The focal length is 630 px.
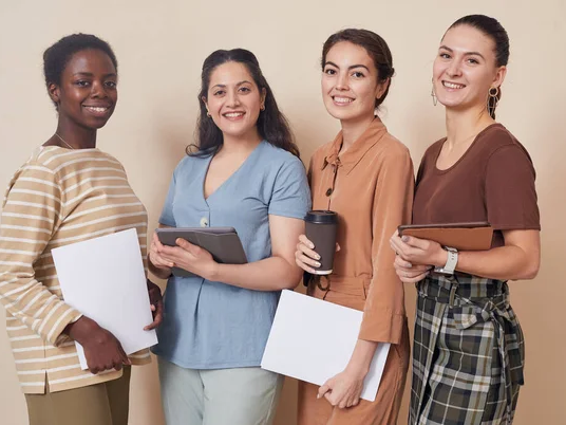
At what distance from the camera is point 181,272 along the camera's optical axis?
1693 mm

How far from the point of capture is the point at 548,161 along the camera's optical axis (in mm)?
2339

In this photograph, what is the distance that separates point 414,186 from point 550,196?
96 centimetres

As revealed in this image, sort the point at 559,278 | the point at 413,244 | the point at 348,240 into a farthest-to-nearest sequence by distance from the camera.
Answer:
the point at 559,278
the point at 348,240
the point at 413,244

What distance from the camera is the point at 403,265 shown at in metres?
1.45

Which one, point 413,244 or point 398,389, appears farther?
point 398,389

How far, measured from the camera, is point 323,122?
2.49 m

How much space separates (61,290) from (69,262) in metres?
0.08

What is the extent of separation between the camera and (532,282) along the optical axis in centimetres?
243

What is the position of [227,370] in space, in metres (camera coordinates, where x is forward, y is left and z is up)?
(1.64, 0.15, -0.41)

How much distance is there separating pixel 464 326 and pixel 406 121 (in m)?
1.21

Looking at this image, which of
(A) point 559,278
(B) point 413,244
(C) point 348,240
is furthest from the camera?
(A) point 559,278

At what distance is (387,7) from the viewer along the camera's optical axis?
2.43m

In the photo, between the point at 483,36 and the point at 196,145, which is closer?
the point at 483,36

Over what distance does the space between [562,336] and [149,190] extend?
1.72 m

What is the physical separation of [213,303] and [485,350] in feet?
2.28

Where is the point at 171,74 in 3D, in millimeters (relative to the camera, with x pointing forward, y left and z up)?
(2555, 455, 563)

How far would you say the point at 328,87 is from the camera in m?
1.67

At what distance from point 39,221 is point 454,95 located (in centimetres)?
104

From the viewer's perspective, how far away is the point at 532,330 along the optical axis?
2437 mm

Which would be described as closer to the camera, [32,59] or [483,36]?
[483,36]

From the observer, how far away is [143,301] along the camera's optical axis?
5.38 feet

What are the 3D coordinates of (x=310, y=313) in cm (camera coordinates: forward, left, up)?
(161, -7, -26)
